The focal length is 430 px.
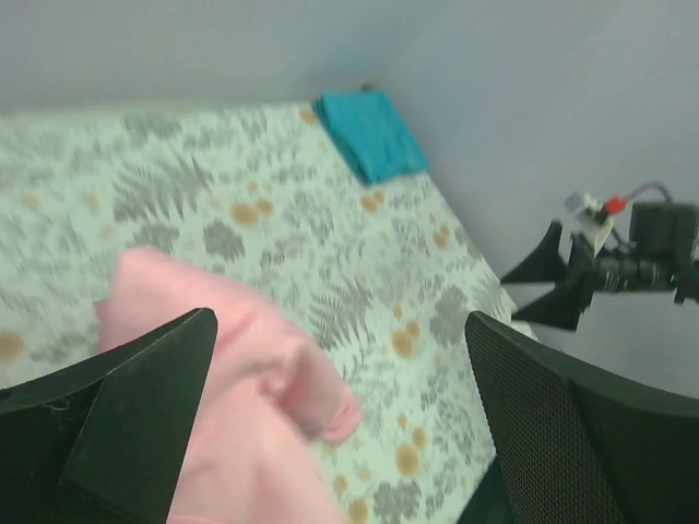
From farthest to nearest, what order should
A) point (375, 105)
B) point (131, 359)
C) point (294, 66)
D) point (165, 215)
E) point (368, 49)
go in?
point (375, 105) → point (368, 49) → point (294, 66) → point (165, 215) → point (131, 359)

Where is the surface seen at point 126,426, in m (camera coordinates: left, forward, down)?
(0.046, 0.090, 0.034)

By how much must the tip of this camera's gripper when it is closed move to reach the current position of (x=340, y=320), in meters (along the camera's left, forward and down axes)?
(0.000, 0.480, 0.062)

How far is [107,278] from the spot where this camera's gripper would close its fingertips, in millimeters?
405

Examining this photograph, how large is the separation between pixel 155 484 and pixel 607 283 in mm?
576

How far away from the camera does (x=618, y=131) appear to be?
0.75 metres

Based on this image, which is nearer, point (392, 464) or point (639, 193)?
point (392, 464)

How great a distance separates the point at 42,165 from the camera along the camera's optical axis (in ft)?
1.57

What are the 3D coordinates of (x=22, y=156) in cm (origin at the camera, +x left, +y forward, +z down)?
(35.4, 47.0, -12.2)

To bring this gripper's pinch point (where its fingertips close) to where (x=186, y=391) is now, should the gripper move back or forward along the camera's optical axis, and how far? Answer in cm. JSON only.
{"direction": "back", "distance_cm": 2.6}

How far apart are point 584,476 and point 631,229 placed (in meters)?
0.59

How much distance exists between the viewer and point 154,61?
553 millimetres

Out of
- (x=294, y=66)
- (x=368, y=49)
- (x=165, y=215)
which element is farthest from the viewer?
(x=368, y=49)

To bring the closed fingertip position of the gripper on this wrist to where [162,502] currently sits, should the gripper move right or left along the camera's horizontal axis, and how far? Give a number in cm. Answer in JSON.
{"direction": "left", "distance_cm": 4.5}

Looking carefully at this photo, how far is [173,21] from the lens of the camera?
20.28 inches

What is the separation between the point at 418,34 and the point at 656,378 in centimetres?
85.6

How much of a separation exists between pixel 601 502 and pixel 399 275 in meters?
0.68

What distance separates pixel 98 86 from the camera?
53.5 centimetres

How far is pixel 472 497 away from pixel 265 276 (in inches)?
17.32

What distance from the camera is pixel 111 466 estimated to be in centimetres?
8.5

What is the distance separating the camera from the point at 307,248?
2.150 ft

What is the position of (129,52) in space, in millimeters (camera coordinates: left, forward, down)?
(259, 519, -261)

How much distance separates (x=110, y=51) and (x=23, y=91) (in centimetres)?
10.6

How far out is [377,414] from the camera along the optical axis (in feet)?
1.94

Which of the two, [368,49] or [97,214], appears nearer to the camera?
[97,214]

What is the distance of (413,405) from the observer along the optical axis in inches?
25.05

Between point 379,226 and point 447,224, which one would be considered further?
point 447,224
